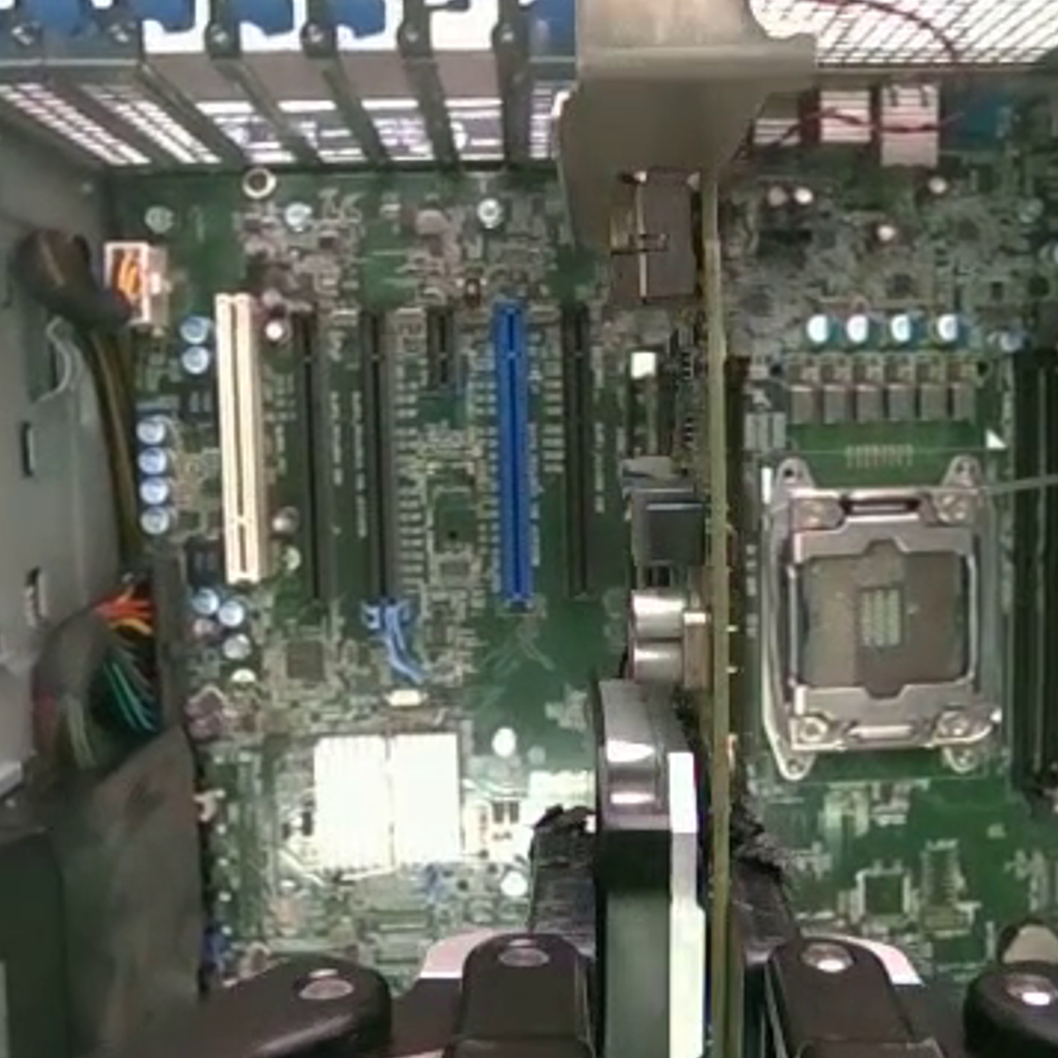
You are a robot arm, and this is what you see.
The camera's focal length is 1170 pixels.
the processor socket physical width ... 7.7 centimeters
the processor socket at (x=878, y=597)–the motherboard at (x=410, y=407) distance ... 15.9 centimeters
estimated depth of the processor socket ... 37.2 centimeters
